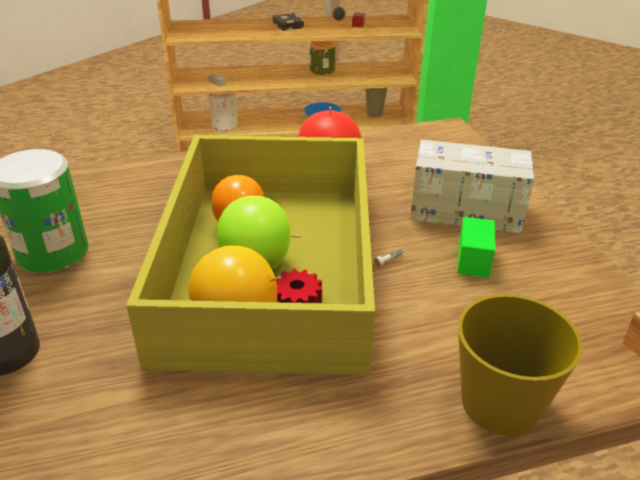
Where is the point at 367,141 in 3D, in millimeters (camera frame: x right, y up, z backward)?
(68, 140, -909)

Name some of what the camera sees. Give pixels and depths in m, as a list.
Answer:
- block (476,247): 0.646 m
- gear (299,287): 0.630 m

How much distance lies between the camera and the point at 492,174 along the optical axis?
0.694 m

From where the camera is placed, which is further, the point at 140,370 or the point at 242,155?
the point at 242,155

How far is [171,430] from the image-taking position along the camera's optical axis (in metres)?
0.508

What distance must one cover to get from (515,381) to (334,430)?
0.486 feet

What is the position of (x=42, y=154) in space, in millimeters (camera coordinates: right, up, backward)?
(-279, 86, -643)

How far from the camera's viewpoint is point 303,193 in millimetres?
790

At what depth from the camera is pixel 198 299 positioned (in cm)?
54.6

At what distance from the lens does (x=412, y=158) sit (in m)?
0.870

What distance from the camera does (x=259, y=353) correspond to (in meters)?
0.544

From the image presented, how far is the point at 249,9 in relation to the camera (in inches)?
150.36

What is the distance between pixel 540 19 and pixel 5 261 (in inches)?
143.04

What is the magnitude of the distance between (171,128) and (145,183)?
5.921 feet

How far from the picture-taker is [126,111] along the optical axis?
2.661 metres

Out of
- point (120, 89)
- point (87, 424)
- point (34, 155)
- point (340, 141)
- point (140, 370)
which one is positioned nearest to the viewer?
point (87, 424)

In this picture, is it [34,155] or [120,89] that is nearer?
[34,155]

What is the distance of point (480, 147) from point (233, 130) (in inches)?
59.57
